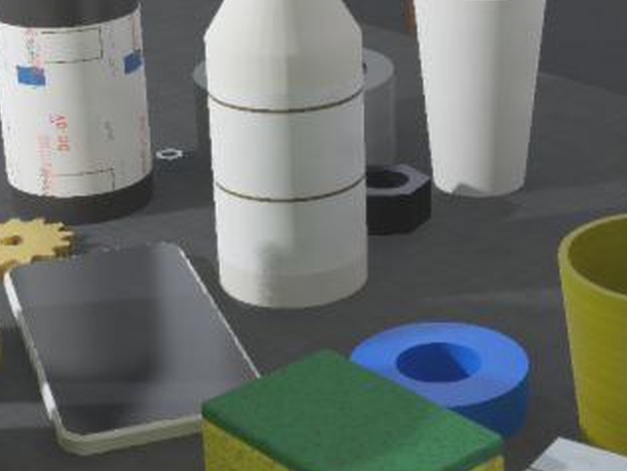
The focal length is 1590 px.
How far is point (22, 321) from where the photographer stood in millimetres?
654

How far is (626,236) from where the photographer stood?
21.51 inches

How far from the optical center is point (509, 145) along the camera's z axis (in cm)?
77.0

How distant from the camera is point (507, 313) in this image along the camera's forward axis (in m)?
0.660

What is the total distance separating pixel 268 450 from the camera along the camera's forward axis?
1.621ft

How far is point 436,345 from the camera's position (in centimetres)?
59.8

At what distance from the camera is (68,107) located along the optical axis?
742 millimetres

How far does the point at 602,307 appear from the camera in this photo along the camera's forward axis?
49.3cm

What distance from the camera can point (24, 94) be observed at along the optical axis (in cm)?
74.3
